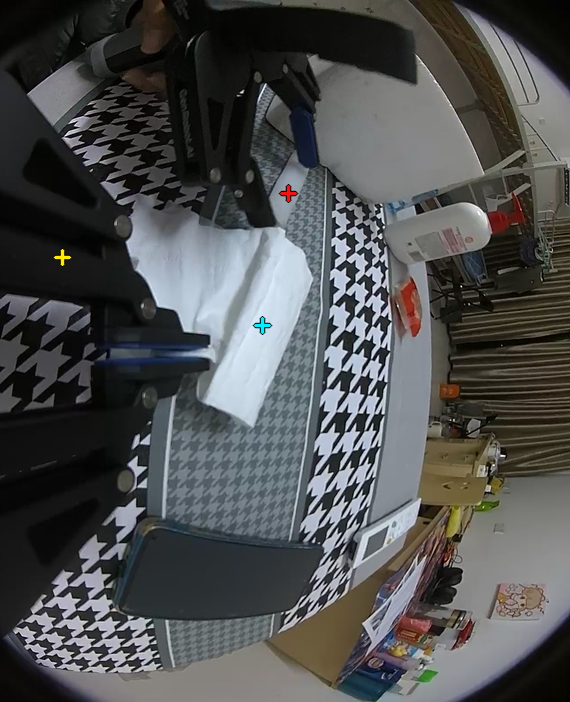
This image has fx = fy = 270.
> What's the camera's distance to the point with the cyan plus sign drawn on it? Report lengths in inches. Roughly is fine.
5 inches.
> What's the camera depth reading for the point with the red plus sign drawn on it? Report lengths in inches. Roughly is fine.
8 inches.
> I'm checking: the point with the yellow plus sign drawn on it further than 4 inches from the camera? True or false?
False.
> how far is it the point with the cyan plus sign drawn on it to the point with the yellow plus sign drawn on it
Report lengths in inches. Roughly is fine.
4 inches.
